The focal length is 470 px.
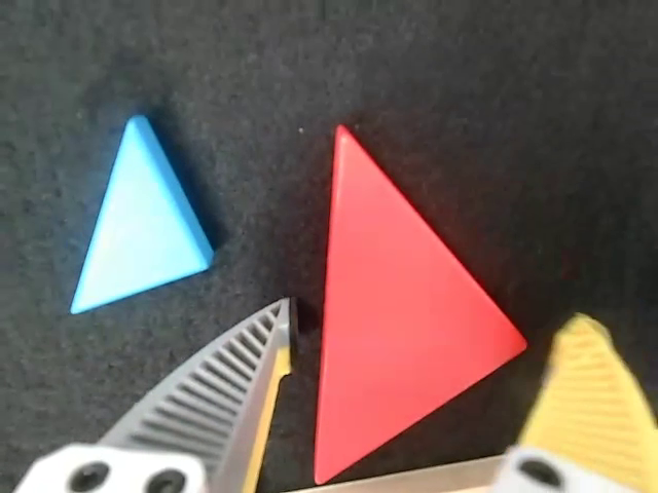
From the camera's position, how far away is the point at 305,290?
11.5 centimetres

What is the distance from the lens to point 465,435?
0.431 ft

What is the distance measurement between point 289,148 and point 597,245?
0.247 feet

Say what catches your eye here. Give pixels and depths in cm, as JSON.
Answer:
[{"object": "large red triangle", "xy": [390, 308], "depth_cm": 10.7}, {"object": "light blue triangle", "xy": [138, 221], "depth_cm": 9.9}]

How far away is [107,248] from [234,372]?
0.04 metres

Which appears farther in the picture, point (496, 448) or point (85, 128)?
point (496, 448)

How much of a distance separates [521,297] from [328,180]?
56 mm

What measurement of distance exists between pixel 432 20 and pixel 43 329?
11.7 centimetres

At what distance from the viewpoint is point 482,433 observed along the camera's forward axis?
131 mm

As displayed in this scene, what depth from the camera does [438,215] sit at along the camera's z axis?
107 millimetres

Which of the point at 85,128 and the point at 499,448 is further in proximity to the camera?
the point at 499,448

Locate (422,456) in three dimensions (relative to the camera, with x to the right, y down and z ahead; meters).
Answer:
(0.029, 0.062, 0.134)

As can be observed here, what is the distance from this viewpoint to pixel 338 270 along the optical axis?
0.349 ft

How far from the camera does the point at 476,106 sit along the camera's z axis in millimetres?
98

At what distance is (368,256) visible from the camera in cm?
10.5

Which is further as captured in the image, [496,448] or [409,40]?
[496,448]

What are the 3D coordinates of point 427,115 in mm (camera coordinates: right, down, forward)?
(23, -26, 99)

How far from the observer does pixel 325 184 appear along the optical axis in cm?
10.4
